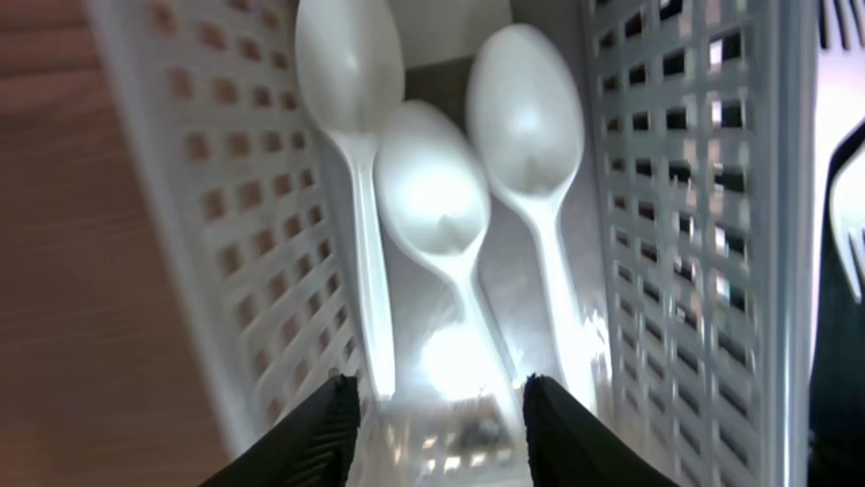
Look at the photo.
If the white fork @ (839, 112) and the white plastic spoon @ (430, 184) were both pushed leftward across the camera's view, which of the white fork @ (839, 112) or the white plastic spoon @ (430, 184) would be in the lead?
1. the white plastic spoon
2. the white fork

1

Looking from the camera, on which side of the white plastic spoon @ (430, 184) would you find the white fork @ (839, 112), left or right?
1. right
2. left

1

